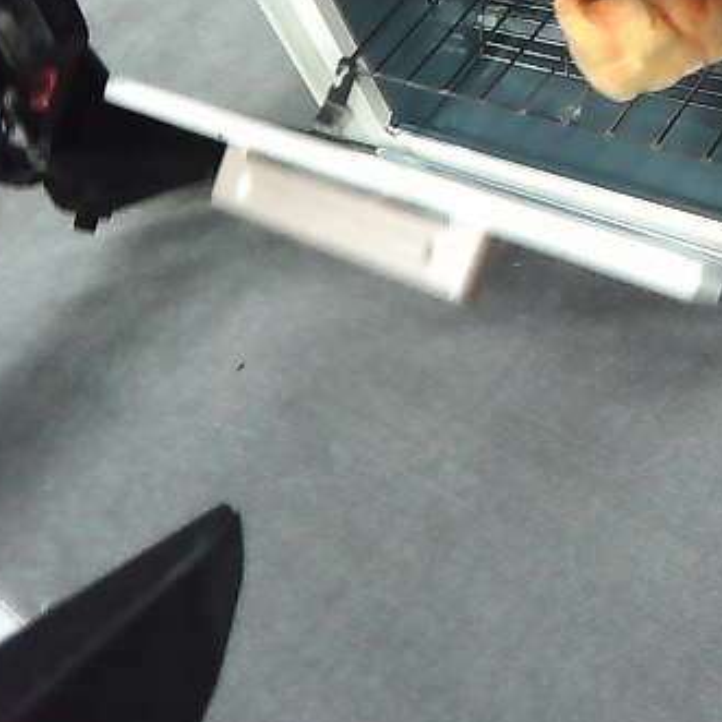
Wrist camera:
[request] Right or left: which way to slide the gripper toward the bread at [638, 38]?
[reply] Right.
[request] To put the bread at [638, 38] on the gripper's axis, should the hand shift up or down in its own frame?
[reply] Up.
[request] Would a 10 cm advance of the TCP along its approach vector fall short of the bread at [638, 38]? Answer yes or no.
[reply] Yes.
